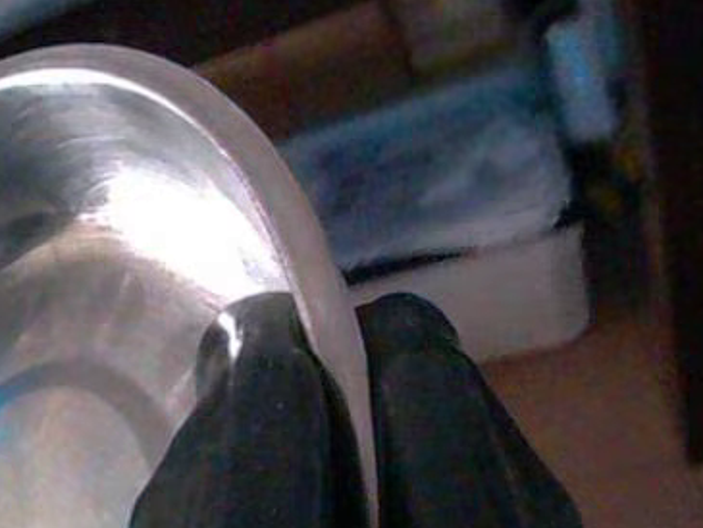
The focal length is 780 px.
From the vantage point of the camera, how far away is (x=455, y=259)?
870 millimetres

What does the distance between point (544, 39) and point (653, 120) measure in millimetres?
426

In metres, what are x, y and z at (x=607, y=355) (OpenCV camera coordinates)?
(0.307, 0.111, 0.959)

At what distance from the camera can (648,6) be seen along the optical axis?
46.7 cm

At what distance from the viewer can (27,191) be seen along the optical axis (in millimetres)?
153

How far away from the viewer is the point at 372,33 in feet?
3.194

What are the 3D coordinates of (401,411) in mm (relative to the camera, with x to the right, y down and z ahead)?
(4, 13, 70)

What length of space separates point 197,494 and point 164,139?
0.227 ft

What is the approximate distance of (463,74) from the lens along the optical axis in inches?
39.72

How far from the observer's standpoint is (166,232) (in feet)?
0.438

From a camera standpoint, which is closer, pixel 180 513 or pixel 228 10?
pixel 180 513

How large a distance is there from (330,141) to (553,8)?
31.5 centimetres

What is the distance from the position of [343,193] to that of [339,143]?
99mm

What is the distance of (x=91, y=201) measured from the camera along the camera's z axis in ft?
0.475

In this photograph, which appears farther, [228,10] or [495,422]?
[228,10]

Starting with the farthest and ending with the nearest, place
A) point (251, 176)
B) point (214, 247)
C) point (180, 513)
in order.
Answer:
1. point (214, 247)
2. point (251, 176)
3. point (180, 513)

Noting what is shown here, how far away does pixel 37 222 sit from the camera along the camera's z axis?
0.156 metres

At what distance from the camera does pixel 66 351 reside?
5.78 inches

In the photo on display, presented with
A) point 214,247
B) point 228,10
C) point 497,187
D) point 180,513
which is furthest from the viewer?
point 497,187

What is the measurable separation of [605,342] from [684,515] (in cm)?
23.5

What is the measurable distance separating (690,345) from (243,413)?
69.0cm

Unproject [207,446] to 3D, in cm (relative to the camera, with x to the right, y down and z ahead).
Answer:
(-1.2, 1.6, 6.6)

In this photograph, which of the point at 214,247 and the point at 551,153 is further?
the point at 551,153
